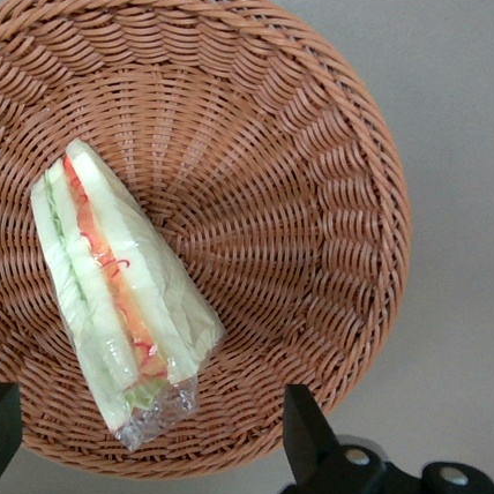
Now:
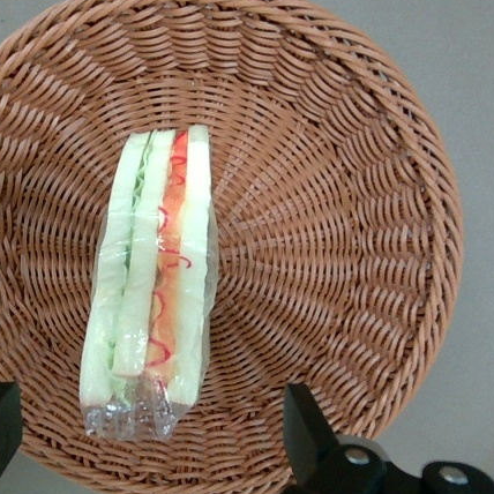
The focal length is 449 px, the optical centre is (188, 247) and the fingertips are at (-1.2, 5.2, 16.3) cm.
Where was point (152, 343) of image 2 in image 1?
[134, 347]
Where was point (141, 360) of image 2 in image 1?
[132, 368]
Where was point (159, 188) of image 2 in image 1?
[73, 218]
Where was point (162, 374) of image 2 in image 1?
[154, 366]
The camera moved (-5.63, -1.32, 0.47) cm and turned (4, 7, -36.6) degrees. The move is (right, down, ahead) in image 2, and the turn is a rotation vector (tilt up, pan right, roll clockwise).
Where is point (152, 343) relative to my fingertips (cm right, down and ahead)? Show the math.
Same point in image 1: (134, 347)
Lens distortion: small
With the camera's turn undone = (134, 347) rotated by (-4, -7, 36.6) degrees = (18, 310)
Shift in x = 18 - 152 = -134 px
Pixels from centre = 18 - 188 = -170 px
Depth = (focal length × move right - pixels from centre × move ahead) / shift = (449 × (-5.63) - (-170) × 0.47) / (-134) = (-2527.87 - (-79.9)) / (-134) = -2447.97 / (-134) = 18.3 cm
Right of the camera = (x - centre x) × depth / focal length = (152 - 188) × 18.3 / 449 = -1.5 cm
Down from the camera = (y - centre y) × depth / focal length = (343 - 247) × 18.3 / 449 = 3.9 cm
From the fingertips = (right, down, depth) - fingertips = (-1.5, 3.9, 18.3) - (-1.2, 5.2, 16.3) = (-0.3, -1.3, 2.0) cm
Between the fingers? no
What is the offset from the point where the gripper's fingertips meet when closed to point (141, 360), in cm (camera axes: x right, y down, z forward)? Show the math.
Same point in image 1: (132, 368)
Lens distortion: small
With the camera's turn undone = (132, 368) rotated by (-4, -7, 36.6) degrees = (2, 327)
Shift in x = 2 - 141 = -139 px
Pixels from centre = 2 - 188 = -186 px
Depth = (focal length × move right - pixels from centre × move ahead) / shift = (449 × (-5.63) - (-186) × 0.47) / (-139) = (-2527.87 - (-87.42)) / (-139) = -2440.45 / (-139) = 17.6 cm
Right of the camera = (x - centre x) × depth / focal length = (141 - 188) × 17.6 / 449 = -1.8 cm
Down from the camera = (y - centre y) × depth / focal length = (360 - 247) × 17.6 / 449 = 4.4 cm
From the fingertips = (right, down, depth) - fingertips = (-1.8, 4.4, 17.6) - (-1.2, 5.2, 16.3) = (-0.6, -0.8, 1.3) cm
Between the fingers? maybe
